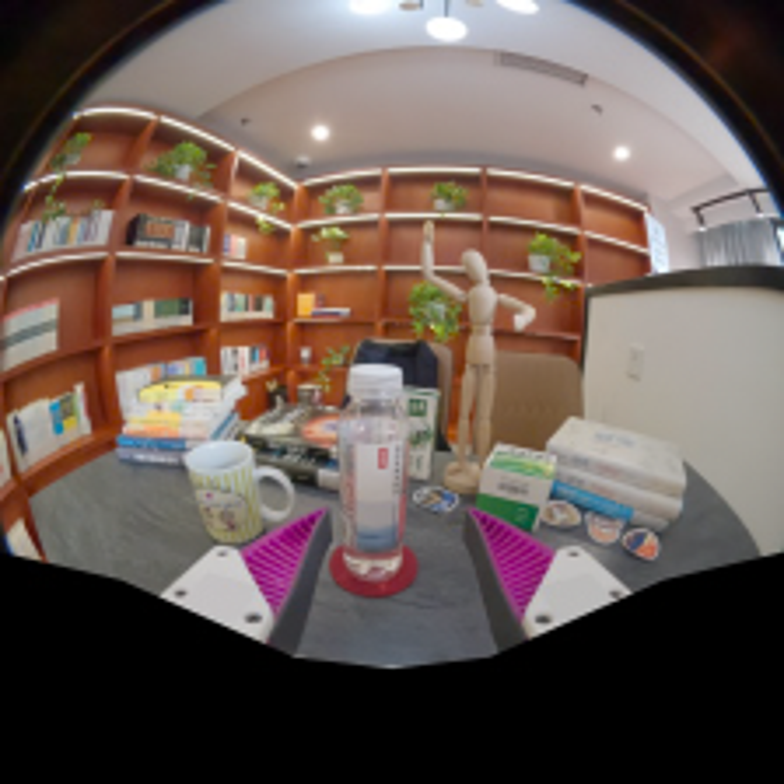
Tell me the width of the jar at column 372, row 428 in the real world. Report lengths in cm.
4.7 cm
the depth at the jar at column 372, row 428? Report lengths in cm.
21.3 cm
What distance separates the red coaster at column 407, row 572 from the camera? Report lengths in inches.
10.0 in
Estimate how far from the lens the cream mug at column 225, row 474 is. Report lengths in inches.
9.9 in
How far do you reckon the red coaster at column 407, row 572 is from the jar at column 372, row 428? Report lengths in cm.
15.5 cm
